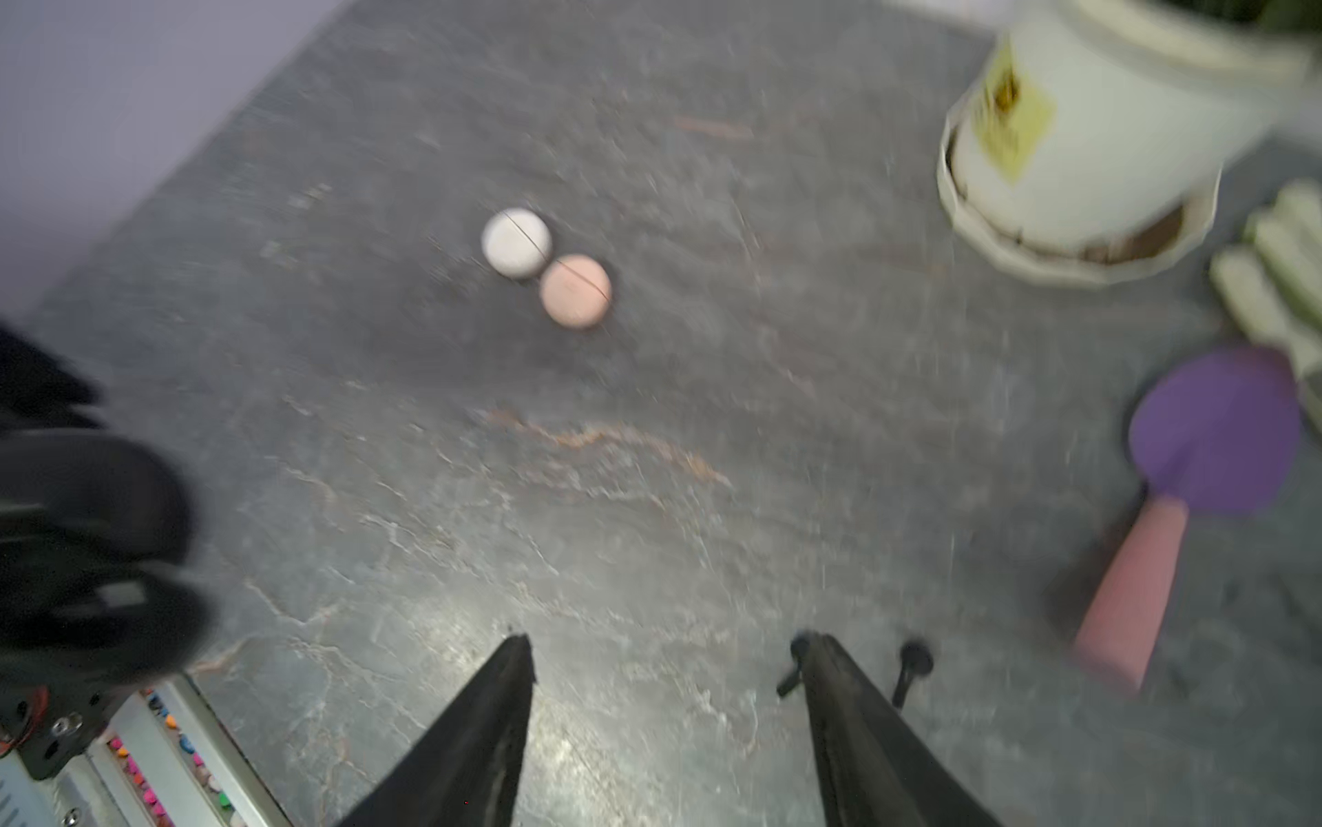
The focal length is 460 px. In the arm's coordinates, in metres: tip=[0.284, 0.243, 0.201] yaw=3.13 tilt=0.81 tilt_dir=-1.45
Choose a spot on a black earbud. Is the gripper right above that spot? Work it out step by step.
Black earbud: at (909, 666)
Where the gripper would land: (707, 600)
Offset right in the picture ≈ 0.107 m
Offset up in the picture ≈ -0.030 m
Picture right, in the arm's axes = (cos(yaw), sin(yaw)) = (cos(3.13), sin(3.13)) = (-1.000, 0.012)
Picture up, in the arm's axes = (-sin(yaw), cos(yaw)) = (-0.012, -1.000)
Move = offset right · picture right + offset up · picture up = 0.107 · (-1.000, 0.012) + (-0.030) · (-0.012, -1.000) = (-0.107, 0.031) m
New position = tip + move = (0.284, 0.243) + (-0.107, 0.031) = (0.177, 0.274) m
Distance to move = √((-0.107)² + 0.031²) = 0.111 m
Lined up (within 0.02 m)? 0.111 ≥ 0.02, so no
